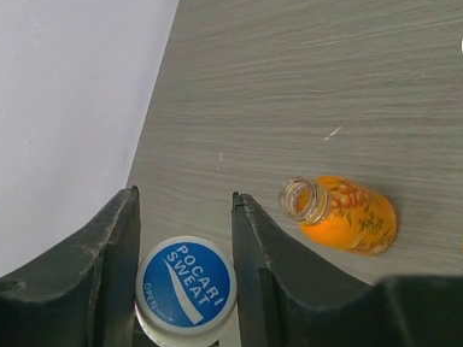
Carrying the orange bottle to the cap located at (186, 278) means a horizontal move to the left in the frame.
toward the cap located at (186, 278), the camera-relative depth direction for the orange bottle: closer
